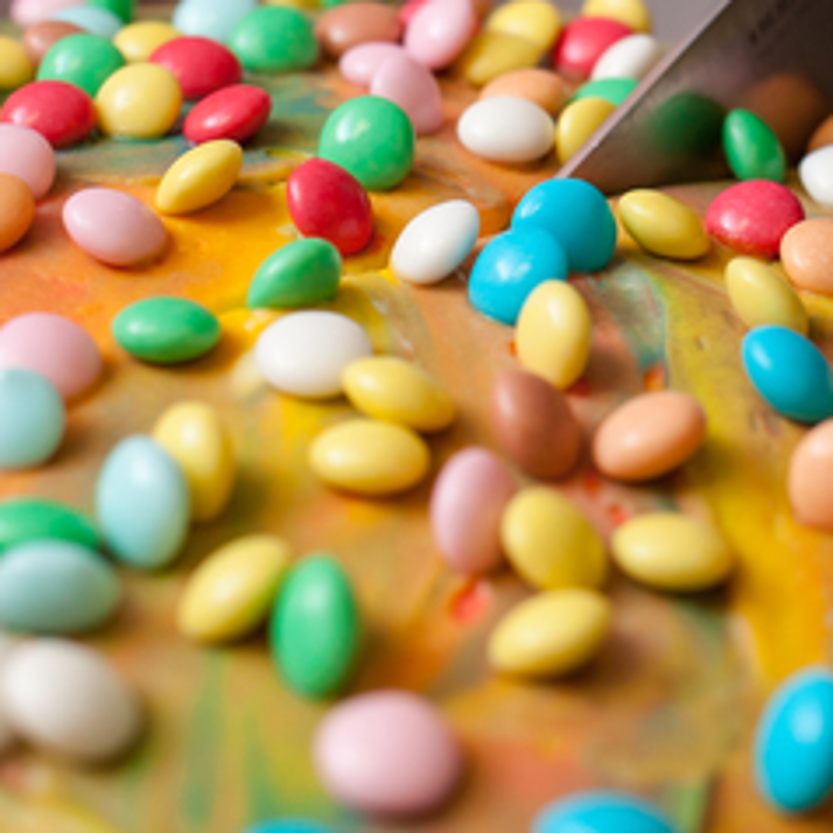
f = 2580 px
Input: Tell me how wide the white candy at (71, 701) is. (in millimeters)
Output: 13
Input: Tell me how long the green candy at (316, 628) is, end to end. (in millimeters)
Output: 13
